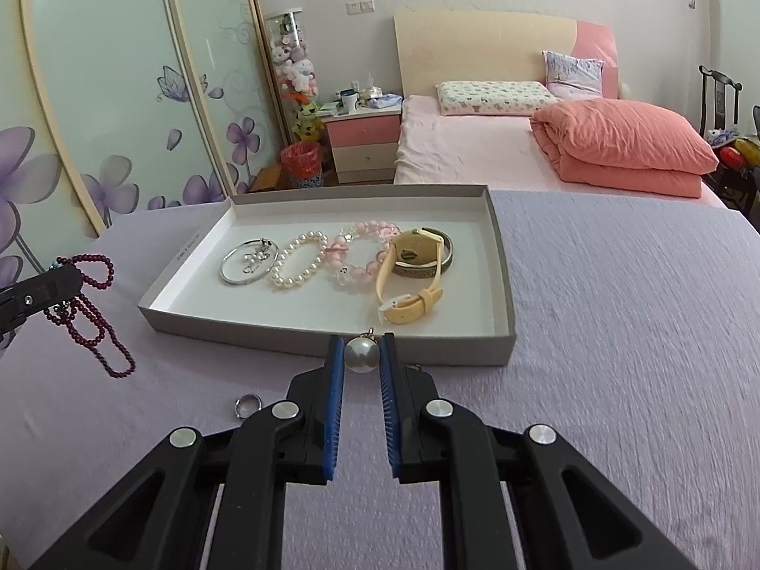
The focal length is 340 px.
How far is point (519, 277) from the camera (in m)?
0.275
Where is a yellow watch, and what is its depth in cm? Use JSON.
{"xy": [403, 308], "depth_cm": 24.2}
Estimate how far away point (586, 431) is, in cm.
15.8
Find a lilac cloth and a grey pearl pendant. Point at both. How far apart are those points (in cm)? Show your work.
Lilac cloth: pixel (627, 360), depth ≈ 18.6 cm
Grey pearl pendant: pixel (361, 353), depth ≈ 11.9 cm
Difference across the image ≈ 20.4 cm
Depth difference = 18.6 − 11.9 = 6.7 cm
Straight-line distance = √(difference across the image² + depth difference²) = √(20.4² + 6.7²) = 21.5 cm
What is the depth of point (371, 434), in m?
0.191
